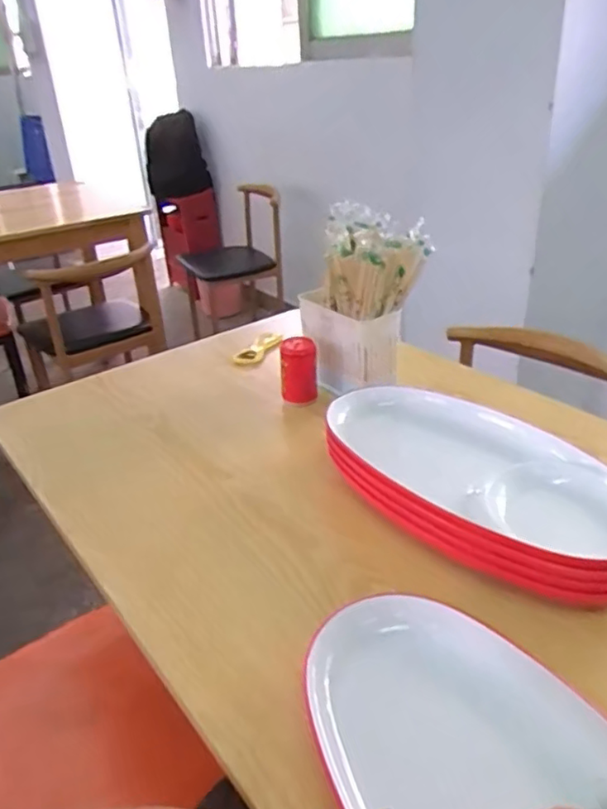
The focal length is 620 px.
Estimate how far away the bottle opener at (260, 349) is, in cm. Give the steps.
Edge pixels: (239, 365), (280, 334)
Actual size ≈ 8.3 cm
Size in the image = √((280 - 239)² + (365 - 334)²) = 51 px
Depth = focal length · actual size / size in the image = 620 · 8.3 / 51 = 100.9 cm
